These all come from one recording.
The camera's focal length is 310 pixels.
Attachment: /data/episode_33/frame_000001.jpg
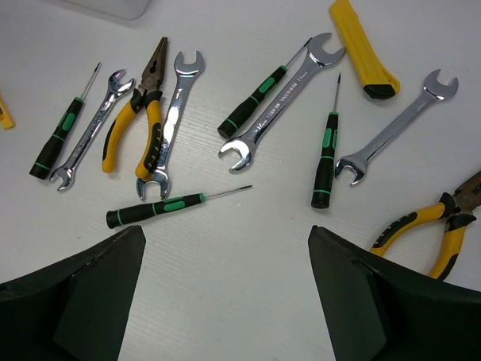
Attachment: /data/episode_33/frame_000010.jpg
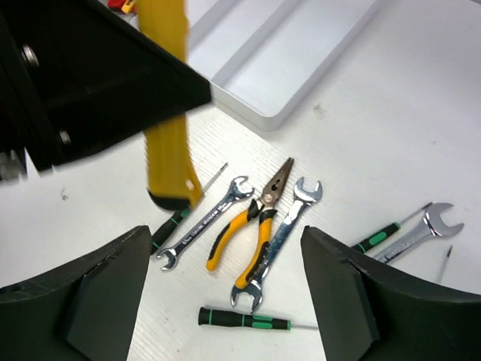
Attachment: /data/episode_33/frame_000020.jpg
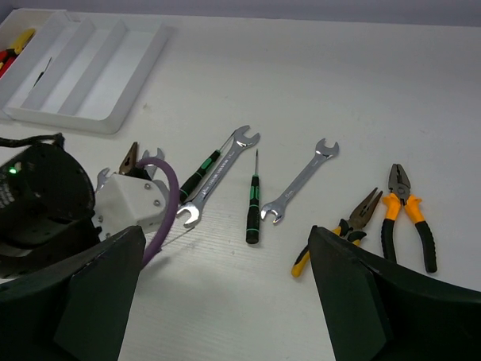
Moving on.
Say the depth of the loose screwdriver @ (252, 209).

about 40.5 centimetres

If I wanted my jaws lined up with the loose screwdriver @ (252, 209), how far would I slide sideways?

3.5 centimetres to the right

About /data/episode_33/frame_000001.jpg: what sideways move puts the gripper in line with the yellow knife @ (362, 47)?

14.0 centimetres to the right

